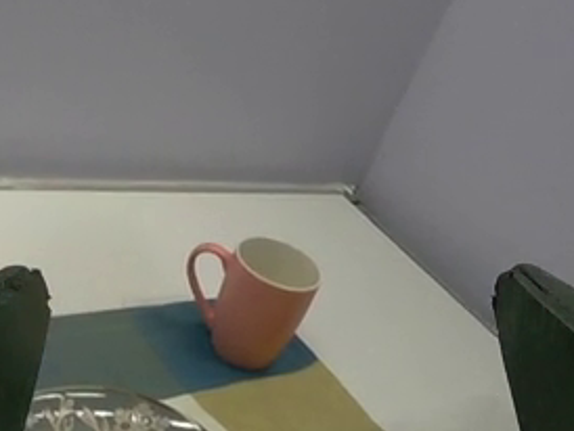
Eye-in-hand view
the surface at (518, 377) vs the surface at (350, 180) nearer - The surface at (518, 377)
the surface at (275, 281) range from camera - 757 mm
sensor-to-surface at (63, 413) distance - 606 mm
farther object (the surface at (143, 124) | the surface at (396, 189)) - The surface at (396, 189)
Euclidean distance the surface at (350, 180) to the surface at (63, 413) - 704 mm
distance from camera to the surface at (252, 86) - 1009 mm
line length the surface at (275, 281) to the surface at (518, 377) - 619 mm
